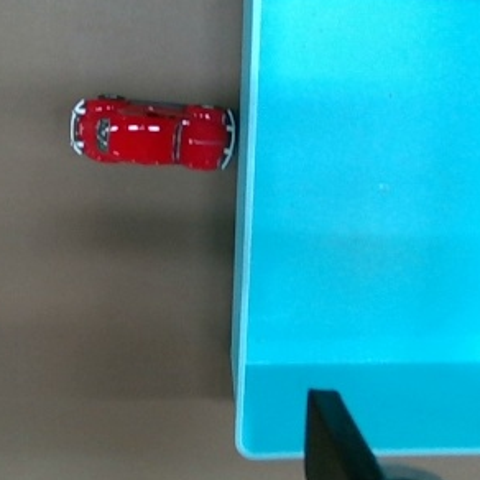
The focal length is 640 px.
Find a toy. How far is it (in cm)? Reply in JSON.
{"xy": [114, 129], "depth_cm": 43.3}
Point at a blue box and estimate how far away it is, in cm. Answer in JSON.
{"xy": [449, 117], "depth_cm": 47.1}
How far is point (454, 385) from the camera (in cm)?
49.5
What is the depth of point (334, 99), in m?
0.466
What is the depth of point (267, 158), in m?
0.477
